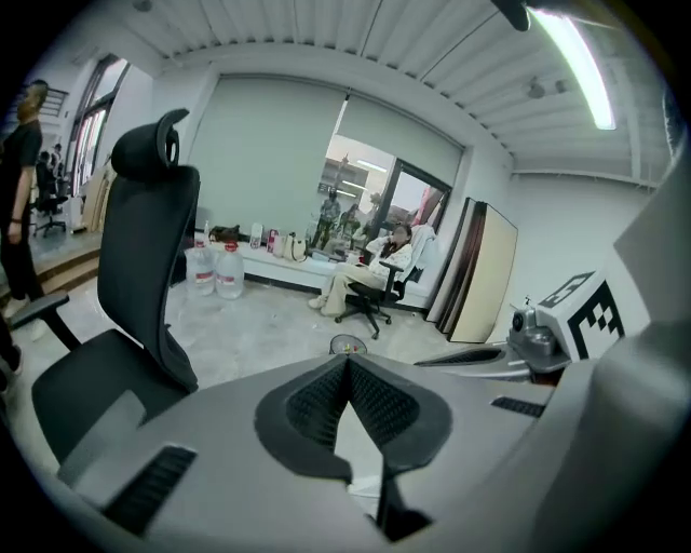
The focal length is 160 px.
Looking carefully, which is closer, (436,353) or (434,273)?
(436,353)

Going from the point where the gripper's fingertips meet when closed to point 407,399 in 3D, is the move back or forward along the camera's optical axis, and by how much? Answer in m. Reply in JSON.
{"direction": "back", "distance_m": 0.043}

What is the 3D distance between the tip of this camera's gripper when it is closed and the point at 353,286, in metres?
1.415

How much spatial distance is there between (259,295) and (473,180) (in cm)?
314.0

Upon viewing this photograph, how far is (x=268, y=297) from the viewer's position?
1648mm

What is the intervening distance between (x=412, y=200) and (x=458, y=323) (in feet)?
5.877

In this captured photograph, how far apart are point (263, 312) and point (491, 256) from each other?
9.197 feet

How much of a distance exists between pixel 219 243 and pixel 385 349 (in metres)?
2.140

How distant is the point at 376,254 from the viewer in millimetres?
1785

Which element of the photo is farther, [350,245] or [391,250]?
[350,245]

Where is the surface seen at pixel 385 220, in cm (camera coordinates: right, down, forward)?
(54.2, -75.1, 211.8)

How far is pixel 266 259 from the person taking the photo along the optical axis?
1.763 m

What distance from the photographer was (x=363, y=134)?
63.01 inches

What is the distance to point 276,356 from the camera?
1024 mm

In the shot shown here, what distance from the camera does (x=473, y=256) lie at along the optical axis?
178.8 cm

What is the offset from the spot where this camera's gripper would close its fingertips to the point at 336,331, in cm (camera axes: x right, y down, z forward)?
(-10.1, 47.1, 138.7)

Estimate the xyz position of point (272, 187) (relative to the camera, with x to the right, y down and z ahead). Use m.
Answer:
(-0.862, -1.042, 1.681)

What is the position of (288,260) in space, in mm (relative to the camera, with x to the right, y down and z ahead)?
(-659, -174, 1809)

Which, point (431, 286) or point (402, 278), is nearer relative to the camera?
point (402, 278)

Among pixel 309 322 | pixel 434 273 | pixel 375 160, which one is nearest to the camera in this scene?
pixel 309 322

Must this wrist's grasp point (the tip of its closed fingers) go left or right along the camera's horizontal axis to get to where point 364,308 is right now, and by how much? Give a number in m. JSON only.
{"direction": "right", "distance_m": 0.197}

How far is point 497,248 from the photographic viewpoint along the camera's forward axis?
5.724 feet

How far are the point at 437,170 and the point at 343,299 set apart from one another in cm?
218.2

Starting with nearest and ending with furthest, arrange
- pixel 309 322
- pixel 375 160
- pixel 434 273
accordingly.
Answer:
pixel 309 322 → pixel 375 160 → pixel 434 273

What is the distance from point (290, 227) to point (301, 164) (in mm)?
760

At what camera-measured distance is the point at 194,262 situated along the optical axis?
1.131m

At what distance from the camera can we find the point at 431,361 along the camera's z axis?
164mm
